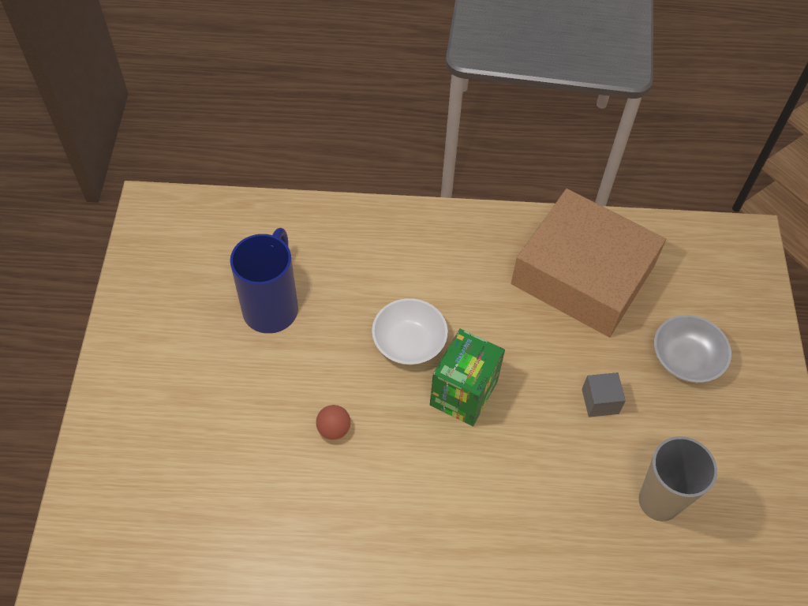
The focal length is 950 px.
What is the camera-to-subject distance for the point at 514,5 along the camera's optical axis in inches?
83.29

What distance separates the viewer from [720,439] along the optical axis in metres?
1.11

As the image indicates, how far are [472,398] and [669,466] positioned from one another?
0.749 feet

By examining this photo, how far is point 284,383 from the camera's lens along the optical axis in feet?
3.73

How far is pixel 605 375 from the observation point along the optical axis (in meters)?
1.11

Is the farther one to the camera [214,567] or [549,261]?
[549,261]

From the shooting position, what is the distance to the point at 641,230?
1.19m

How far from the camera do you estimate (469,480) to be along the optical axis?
1.08 metres

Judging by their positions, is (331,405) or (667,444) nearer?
(667,444)

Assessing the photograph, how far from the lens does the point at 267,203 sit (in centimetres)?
127.6

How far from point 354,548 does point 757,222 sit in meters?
0.69

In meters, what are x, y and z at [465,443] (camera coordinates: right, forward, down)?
(0.072, 1.102, 0.162)

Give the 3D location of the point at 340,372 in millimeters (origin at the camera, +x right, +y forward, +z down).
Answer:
(-76, 1146, 84)

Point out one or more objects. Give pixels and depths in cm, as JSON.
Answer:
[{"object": "mug", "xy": [269, 297], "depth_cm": 110.2}]

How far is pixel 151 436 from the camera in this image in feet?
3.60

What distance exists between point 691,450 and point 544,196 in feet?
4.84

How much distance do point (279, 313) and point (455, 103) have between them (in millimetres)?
1098

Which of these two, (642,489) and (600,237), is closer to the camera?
(642,489)
